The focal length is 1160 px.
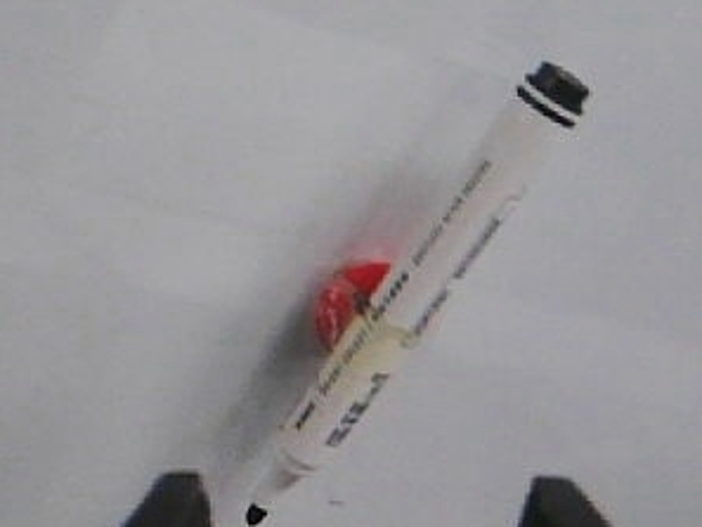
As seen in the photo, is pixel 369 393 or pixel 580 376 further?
pixel 580 376

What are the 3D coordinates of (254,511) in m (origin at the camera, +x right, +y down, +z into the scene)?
(-0.026, 0.066, 0.315)

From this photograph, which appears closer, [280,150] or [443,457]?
[280,150]

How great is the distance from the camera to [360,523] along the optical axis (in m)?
0.341

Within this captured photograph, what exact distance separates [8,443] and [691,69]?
0.199 meters

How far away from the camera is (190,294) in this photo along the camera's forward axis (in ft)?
0.972

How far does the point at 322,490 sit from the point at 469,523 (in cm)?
4.7

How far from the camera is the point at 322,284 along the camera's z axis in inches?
11.84

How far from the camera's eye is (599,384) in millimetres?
330

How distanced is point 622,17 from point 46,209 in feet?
0.476

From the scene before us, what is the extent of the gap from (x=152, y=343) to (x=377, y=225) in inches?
2.57

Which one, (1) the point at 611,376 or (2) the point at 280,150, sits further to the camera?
(1) the point at 611,376

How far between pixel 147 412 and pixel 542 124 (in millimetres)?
133

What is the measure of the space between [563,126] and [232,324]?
10.3 centimetres

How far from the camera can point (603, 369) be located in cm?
32.8

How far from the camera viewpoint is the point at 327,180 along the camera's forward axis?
0.287 meters

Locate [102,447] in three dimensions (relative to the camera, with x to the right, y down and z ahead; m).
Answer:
(-0.066, 0.049, 0.315)

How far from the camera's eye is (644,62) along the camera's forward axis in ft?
0.930

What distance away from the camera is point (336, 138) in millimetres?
282

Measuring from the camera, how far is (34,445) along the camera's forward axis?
1.020 ft

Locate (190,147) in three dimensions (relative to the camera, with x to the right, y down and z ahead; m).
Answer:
(-0.038, -0.028, 0.277)
